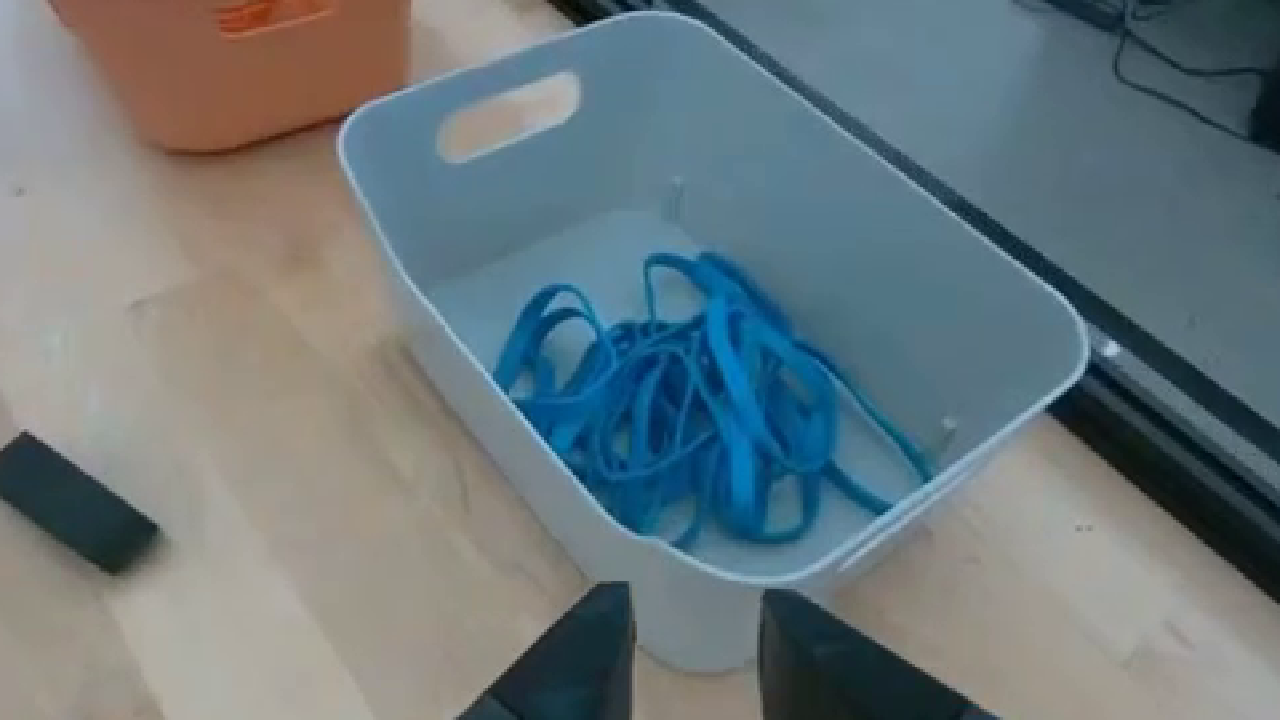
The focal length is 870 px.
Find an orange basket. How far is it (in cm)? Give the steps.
Pixel: (238, 62)
Opposite edges: (100, 68), (406, 68)
Apparent size = 406 - 100 = 306 px
Real size ≈ 11.7 cm
Depth = focal length × real size / apparent size = 870 × 11.7 / 306 = 33.3 cm
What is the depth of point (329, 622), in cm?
25.5
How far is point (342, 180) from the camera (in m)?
0.362
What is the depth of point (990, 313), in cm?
25.3
